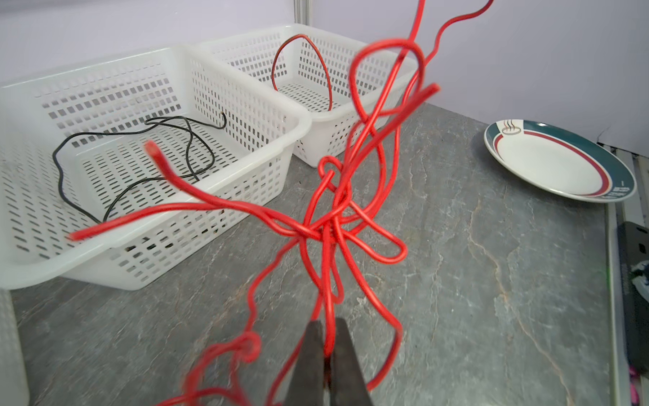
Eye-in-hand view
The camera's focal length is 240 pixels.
Operator: Which is nearer in depth, pixel (x=587, y=89) or pixel (x=433, y=279)?
Robot: Pixel (x=433, y=279)
Operator: how far away is the plate located at (x=555, y=163) from the camera in this shot
A rough figure will do.
Robot: 40 cm
Operator: What is the distance between the plate located at (x=555, y=163) and pixel (x=587, y=89), measured point to point? A rough figure will do.
Robot: 16 cm
Operator: Looking at this photo, is pixel (x=259, y=402) farther from the camera than pixel (x=59, y=174)? True or false?
Robot: False
